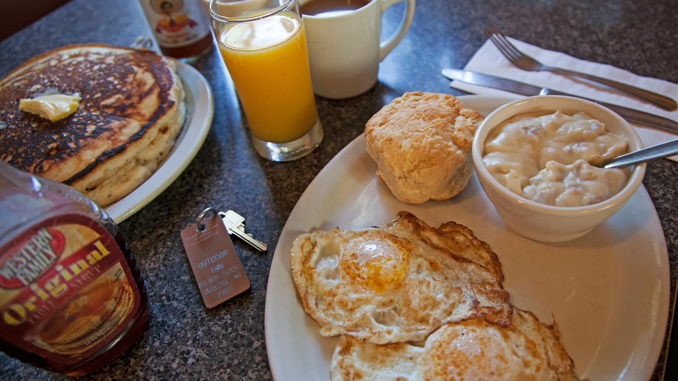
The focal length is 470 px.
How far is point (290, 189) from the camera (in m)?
0.380
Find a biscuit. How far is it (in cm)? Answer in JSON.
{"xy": [423, 146], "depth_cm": 31.0}
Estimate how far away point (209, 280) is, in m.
0.314
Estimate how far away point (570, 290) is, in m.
0.284
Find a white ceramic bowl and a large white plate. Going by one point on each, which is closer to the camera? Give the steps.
White ceramic bowl: pixel (545, 213), depth ≈ 26.5 cm
Large white plate: pixel (536, 274), depth ≈ 29.3 cm
Depths: 26.5 < 29.3
Answer: white ceramic bowl
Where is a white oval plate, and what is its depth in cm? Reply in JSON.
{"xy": [180, 148], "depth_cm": 36.9}
